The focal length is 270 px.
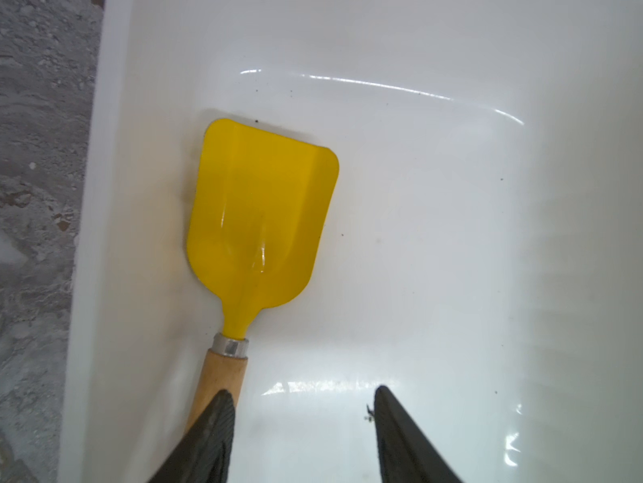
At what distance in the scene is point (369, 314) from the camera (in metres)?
0.162

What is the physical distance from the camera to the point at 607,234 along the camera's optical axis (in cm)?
15.3

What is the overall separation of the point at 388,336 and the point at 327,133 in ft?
0.386

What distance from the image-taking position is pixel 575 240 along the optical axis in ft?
0.540

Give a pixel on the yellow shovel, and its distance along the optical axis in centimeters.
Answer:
[259, 210], 12.9 centimeters

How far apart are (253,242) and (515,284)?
0.169 metres

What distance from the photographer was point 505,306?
0.181 metres

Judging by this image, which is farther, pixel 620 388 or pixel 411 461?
pixel 620 388

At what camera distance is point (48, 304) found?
13.3 centimetres

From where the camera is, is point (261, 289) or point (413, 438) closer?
point (413, 438)

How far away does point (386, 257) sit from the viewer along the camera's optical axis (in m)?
0.165

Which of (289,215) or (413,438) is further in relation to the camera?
(289,215)

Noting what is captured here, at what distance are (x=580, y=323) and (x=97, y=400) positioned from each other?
229 mm

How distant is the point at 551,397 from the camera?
170 mm

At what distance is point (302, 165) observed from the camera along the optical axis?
0.130 m

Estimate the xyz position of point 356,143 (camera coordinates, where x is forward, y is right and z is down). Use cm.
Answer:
(16.1, 2.0, -5.4)

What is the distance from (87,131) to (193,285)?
98 millimetres

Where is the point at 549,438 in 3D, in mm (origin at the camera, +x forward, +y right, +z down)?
(170, 136, 111)
